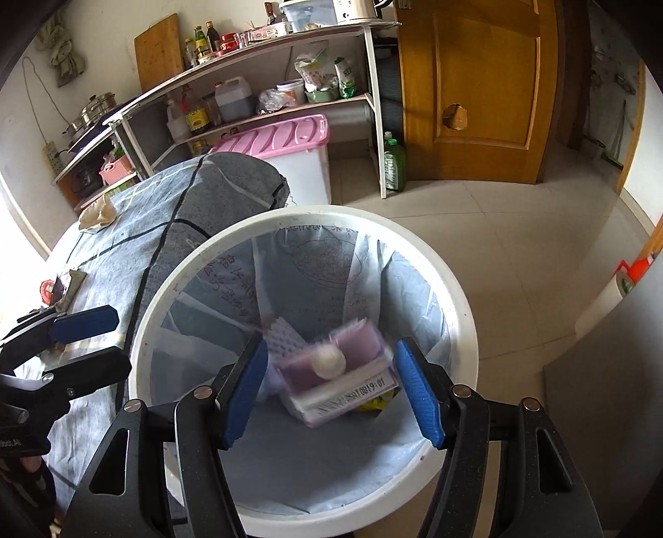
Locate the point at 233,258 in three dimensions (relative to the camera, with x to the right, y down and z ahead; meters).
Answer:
(-0.091, -0.019, 0.229)

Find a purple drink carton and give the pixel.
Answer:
(340, 377)

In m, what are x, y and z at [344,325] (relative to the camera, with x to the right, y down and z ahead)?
(0.015, 0.051, 0.273)

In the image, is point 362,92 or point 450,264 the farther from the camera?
point 362,92

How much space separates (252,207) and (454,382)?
38.9cm

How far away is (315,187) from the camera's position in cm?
93.4

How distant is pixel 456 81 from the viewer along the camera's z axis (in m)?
0.68

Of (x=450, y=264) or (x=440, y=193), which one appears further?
(x=440, y=193)

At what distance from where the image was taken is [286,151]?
788mm

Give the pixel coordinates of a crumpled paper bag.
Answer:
(97,213)

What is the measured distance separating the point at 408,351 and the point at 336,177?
3.952 ft

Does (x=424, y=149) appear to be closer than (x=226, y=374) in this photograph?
No

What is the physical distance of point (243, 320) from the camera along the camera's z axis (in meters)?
0.27

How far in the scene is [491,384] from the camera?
526 mm

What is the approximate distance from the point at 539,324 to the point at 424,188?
75.4 centimetres

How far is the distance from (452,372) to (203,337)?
21.0cm

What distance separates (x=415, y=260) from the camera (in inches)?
6.75

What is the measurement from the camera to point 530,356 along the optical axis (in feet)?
1.77

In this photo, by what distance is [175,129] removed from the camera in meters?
0.94
